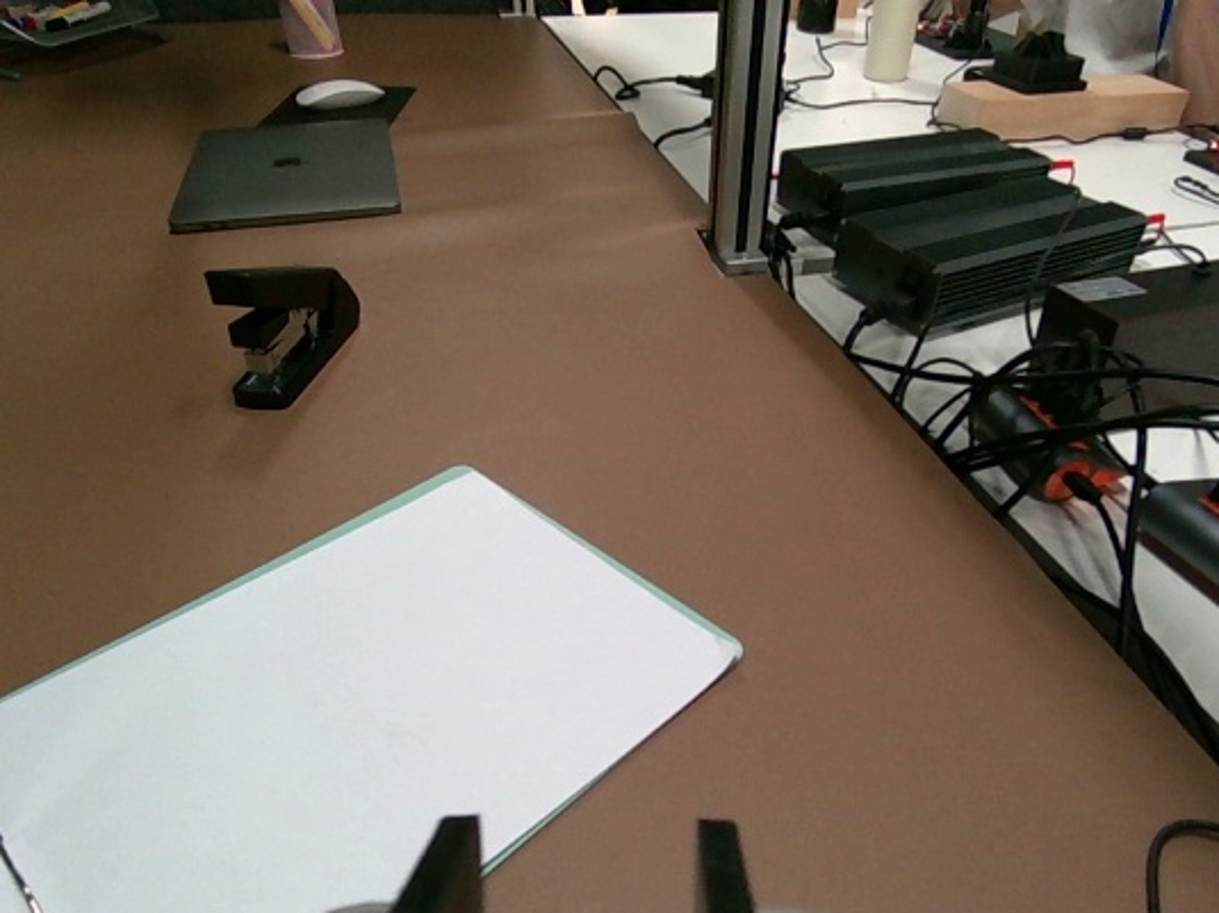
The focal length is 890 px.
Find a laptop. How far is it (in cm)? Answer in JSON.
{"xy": [258, 176], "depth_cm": 91.0}
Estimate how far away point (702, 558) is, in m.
0.471
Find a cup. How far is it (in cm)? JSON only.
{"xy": [313, 35], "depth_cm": 136.1}
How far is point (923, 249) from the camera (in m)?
0.650
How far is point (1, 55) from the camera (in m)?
1.346
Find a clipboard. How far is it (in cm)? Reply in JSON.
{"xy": [238, 772], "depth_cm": 36.1}
